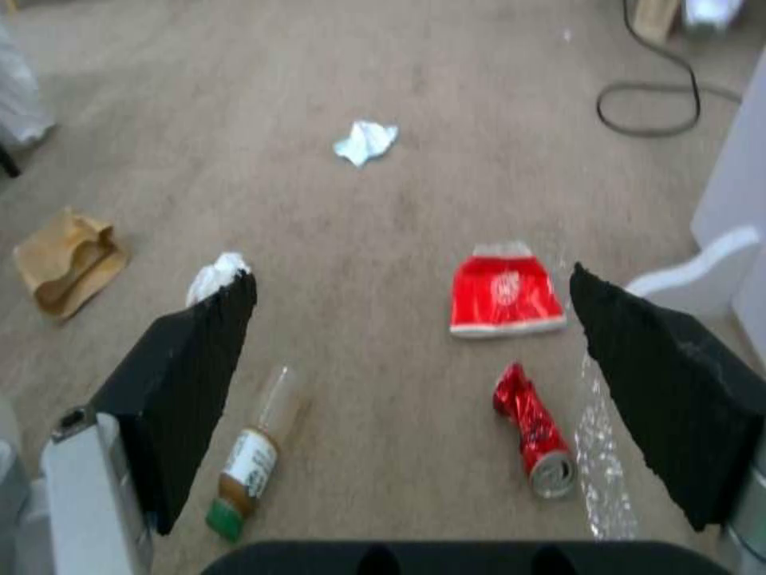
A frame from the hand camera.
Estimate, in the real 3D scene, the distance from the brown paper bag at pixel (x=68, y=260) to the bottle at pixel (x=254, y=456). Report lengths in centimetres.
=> 54.0 centimetres
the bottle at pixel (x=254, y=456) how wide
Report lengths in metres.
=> 0.050 metres
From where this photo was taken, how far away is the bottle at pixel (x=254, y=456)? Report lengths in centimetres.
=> 45.7 centimetres
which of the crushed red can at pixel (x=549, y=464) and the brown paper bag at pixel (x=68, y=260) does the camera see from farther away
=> The brown paper bag
